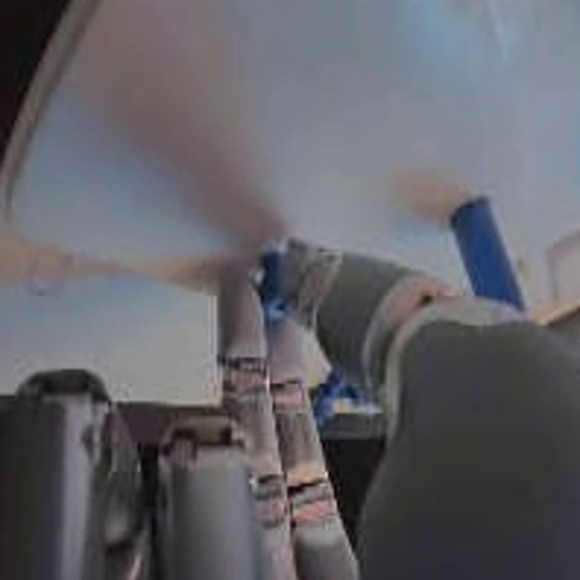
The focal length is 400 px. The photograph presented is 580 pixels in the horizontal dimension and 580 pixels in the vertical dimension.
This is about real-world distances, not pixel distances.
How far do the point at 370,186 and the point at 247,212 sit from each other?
4.2 cm

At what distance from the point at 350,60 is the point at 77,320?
0.413ft

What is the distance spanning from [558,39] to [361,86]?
0.060 m

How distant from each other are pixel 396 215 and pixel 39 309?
0.456ft

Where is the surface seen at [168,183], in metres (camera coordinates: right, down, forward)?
(-0.036, -0.026, 0.115)

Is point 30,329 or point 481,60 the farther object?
point 30,329

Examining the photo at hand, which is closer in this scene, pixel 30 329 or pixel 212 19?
pixel 212 19

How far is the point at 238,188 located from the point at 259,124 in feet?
0.069

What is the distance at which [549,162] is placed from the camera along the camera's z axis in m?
0.139

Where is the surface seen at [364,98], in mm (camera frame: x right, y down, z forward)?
(19, -44, 107)

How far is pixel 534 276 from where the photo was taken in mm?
223

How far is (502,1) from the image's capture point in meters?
0.086

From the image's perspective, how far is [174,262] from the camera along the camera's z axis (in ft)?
0.472

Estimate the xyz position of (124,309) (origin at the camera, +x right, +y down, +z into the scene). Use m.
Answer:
(-0.067, 0.004, 0.156)

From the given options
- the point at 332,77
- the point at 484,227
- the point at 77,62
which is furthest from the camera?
the point at 484,227

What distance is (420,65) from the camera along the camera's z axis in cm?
10.1

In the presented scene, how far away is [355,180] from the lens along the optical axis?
133 mm

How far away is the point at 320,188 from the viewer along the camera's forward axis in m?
0.133

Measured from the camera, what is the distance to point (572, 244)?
19.3cm

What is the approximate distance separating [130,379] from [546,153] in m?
0.213

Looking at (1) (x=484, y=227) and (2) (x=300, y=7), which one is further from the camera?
(1) (x=484, y=227)

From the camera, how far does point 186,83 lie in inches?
3.67

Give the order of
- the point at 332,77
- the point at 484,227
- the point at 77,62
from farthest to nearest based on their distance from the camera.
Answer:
the point at 484,227
the point at 332,77
the point at 77,62
